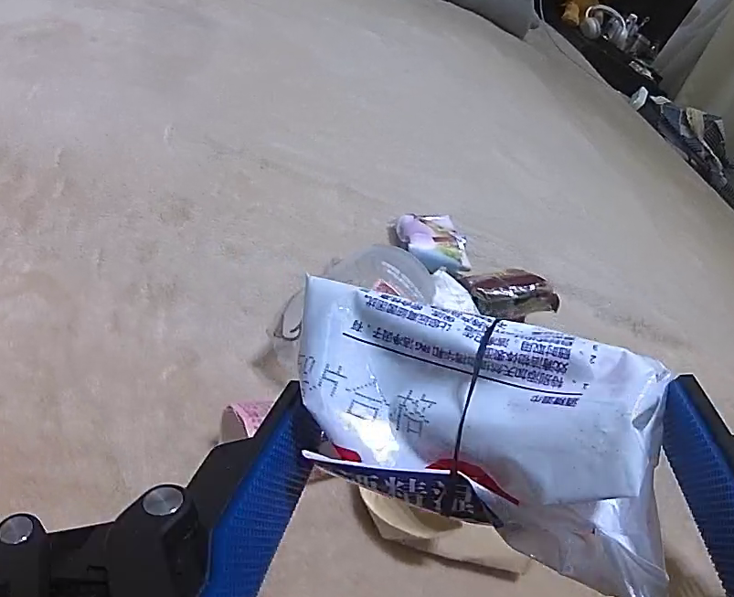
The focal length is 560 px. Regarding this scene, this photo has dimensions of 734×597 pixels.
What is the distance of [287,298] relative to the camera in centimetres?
32.1

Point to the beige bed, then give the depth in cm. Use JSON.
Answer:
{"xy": [126, 186], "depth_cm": 31.2}

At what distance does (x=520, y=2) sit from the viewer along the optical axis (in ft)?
4.08

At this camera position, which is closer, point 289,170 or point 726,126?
point 289,170

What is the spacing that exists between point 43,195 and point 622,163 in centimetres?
87.2

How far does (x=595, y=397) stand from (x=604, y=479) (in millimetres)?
14

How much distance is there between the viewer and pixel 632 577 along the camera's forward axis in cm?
8.5

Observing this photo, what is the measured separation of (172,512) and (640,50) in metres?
2.40

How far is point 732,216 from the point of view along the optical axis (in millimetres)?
1066

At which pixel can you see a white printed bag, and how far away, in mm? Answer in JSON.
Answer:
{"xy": [492, 394], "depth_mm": 97}

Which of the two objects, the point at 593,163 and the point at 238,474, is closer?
the point at 238,474

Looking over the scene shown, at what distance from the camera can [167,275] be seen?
0.29 metres

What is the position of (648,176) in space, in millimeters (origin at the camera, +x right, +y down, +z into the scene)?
(499, -216, 904)

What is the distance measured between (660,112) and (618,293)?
4.796ft

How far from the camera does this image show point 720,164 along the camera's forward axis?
1.50 meters

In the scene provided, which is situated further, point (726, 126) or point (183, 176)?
point (726, 126)

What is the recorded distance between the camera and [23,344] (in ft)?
0.73

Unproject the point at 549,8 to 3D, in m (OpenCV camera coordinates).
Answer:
(0.652, -1.095, 1.847)

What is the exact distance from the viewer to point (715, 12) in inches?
67.92
